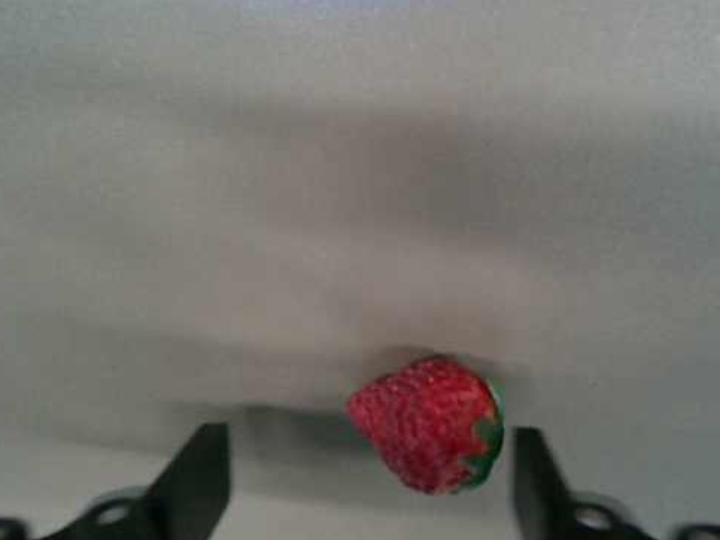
Quick check: the strawberry wider than 2 cm? (yes/no) Answer: Yes
